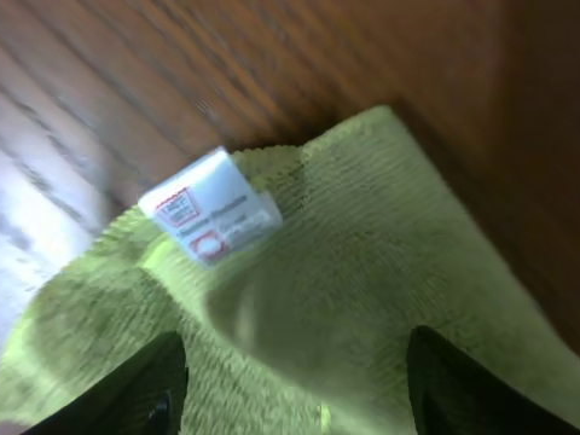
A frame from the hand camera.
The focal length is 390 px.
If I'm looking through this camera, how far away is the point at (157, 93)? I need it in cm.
About 11.9 cm
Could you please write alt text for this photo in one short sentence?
A slightly blurry close-up of a green cloth with a white printed tag on dark wood, seen from between two black gripper fingers.
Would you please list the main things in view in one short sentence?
In view are a green cloth with a white tag, a brown wooden surface, and two dark gripper fingers at the bottom edge.
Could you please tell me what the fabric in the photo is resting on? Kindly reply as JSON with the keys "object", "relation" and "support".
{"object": "green cloth", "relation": "on", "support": "brown wooden surface"}
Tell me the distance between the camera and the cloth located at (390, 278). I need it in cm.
About 11.2 cm
